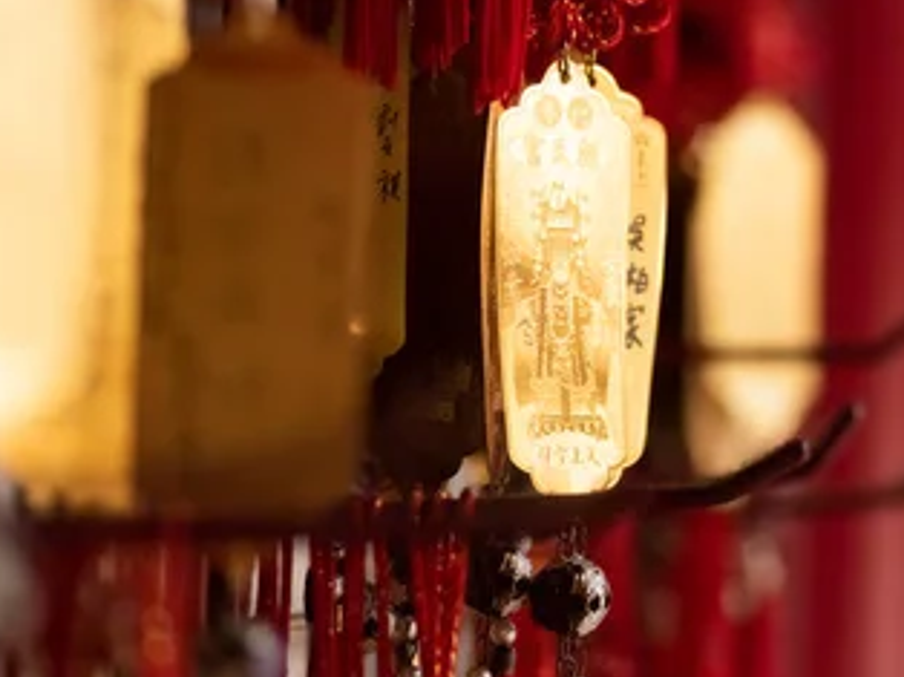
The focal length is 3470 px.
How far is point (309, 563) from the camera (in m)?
0.498
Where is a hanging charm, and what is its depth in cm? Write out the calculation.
Position in the image: (254, 280)
Edge pixels: (243, 511), (266, 15)
Size in the image = √((266 − 243)² + (511 − 15)²) = 497 px
Physical size ≈ 6.9 cm
Distance = focal length × physical size / size in the image = 3470 × 6.9 / 497 = 48.2 cm
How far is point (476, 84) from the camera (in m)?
0.510
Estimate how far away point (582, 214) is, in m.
0.519
